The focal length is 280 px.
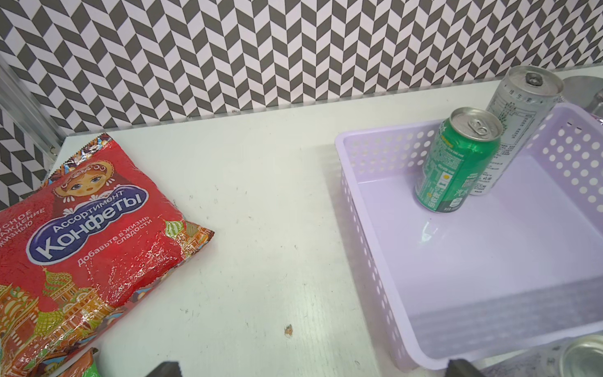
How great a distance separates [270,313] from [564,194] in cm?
43.6

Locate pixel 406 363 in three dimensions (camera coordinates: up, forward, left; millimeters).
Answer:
(-141, 225, -89)

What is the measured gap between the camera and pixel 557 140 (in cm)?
41.3

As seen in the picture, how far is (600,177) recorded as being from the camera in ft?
1.17

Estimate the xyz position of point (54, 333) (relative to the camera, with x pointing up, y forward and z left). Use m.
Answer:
(-0.131, 0.253, 0.237)

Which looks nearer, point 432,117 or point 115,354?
point 115,354

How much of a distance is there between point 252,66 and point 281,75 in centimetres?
5.3

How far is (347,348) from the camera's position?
0.887ft

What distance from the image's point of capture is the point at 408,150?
38.7 cm

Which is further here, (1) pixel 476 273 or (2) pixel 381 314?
(1) pixel 476 273

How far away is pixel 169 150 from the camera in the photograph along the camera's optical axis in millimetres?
467

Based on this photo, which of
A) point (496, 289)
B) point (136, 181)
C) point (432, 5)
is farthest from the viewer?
point (432, 5)

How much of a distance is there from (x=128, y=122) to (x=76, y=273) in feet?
1.05

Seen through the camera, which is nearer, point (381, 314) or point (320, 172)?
point (381, 314)

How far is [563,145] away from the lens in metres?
0.41

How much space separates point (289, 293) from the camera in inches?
12.10

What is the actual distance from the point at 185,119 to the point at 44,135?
0.23m

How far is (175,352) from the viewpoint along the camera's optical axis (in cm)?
27.1

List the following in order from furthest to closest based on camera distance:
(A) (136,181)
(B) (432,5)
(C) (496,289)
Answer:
(B) (432,5), (A) (136,181), (C) (496,289)

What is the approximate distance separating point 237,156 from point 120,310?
0.26m

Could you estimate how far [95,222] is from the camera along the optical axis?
0.33 m

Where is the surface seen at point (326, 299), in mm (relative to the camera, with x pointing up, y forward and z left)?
(-118, 302, -29)

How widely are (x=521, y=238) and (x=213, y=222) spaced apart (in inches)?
15.79
